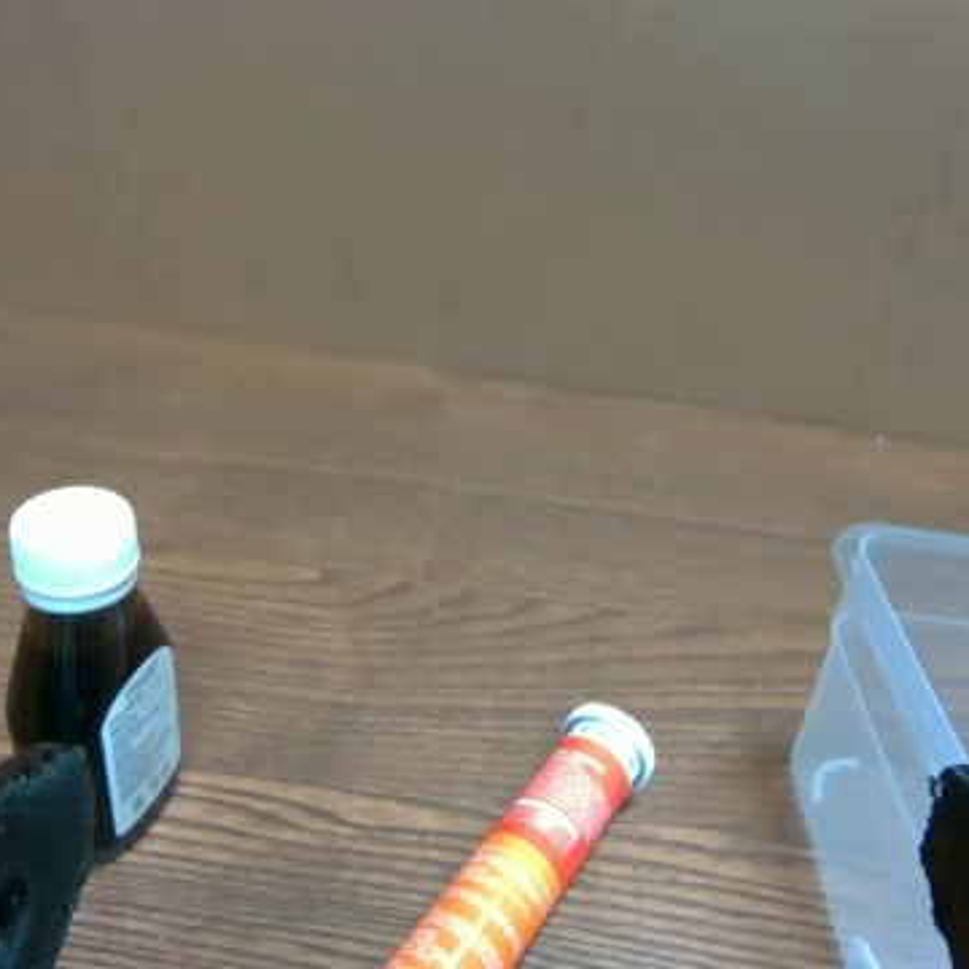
can u tell if the white cap at (76, 528) is left or right of gripper

left

Which way is the orange tube at (477, 929) from the fingertips, left or right, and how far in cm? Digits only. Count right as positive.

-0.7

The white cap at (76, 528): how far in front of the fingers, along the direction the hand points in cm? Digits only.

11.8

In the gripper's own coordinates, how far up or down is the orange tube at (477, 929) from its approach axis in cm? Digits only. Count down as positive.

+13.0

